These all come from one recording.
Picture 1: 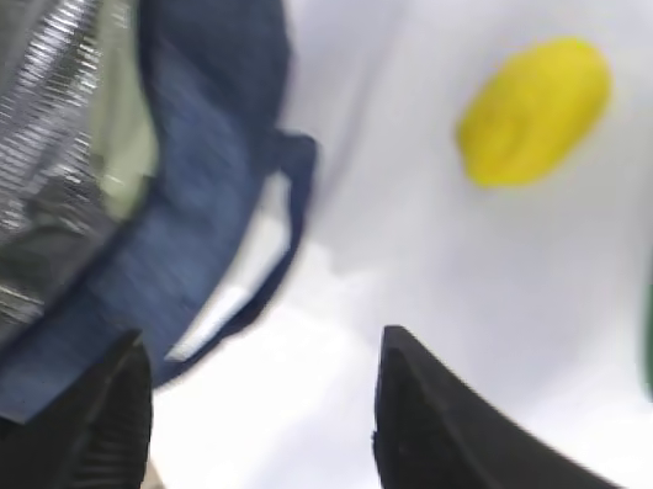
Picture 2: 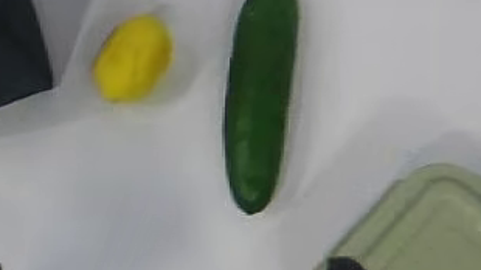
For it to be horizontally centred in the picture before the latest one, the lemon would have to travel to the left.
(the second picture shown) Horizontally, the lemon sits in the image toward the left.
